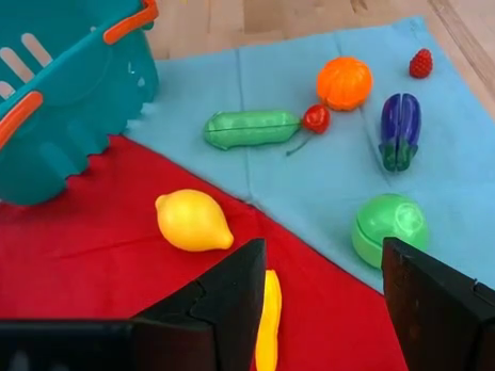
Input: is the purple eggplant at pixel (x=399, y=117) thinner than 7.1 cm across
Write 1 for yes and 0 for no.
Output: 1
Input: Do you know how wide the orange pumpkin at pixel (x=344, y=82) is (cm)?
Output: Roughly 5.1 cm.
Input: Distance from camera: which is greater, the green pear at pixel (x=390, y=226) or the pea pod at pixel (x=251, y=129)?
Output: The pea pod.
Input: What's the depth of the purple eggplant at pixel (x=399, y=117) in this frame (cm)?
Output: Roughly 28.1 cm.
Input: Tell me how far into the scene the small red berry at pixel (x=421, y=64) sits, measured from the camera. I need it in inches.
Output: Roughly 13.3 in.
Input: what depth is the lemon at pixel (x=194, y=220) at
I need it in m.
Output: Roughly 0.238 m.
